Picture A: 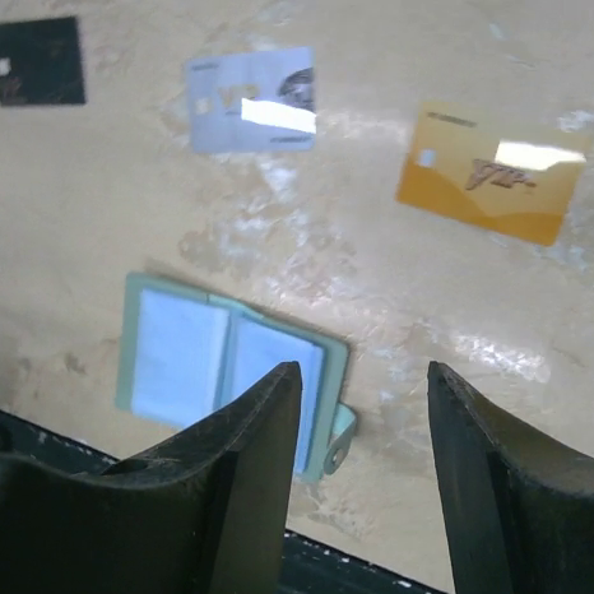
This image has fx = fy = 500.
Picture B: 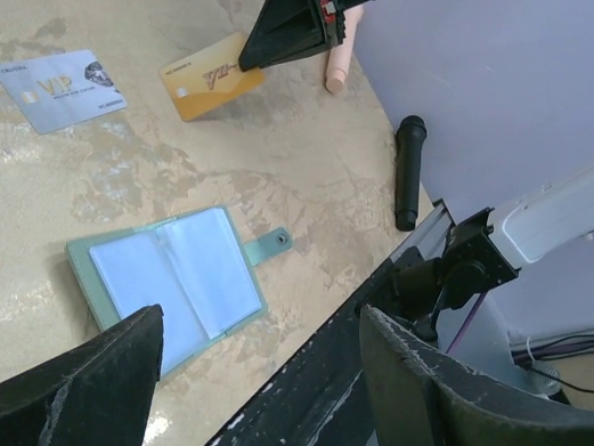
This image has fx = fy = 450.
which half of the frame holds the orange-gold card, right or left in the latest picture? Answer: left
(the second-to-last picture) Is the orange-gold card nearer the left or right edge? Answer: right
